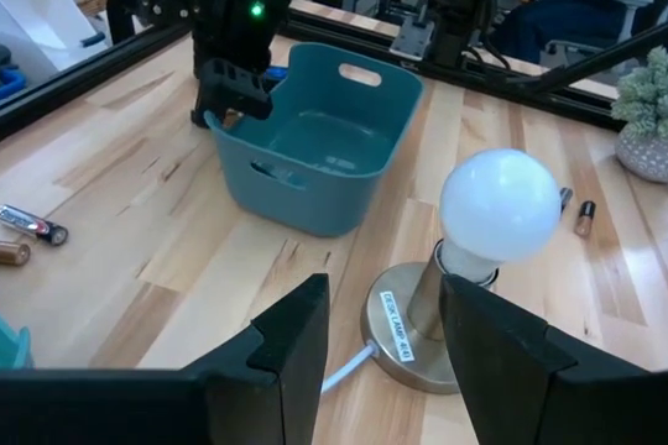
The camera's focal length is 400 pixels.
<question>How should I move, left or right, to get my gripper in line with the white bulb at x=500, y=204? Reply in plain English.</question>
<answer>Relative to the gripper, the white bulb at x=500, y=204 is on the right.</answer>
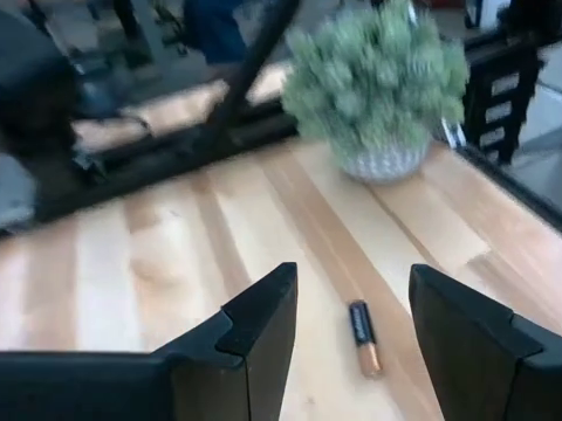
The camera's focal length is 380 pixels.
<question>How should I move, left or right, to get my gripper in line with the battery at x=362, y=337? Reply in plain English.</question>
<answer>Relative to the gripper, the battery at x=362, y=337 is on the right.</answer>
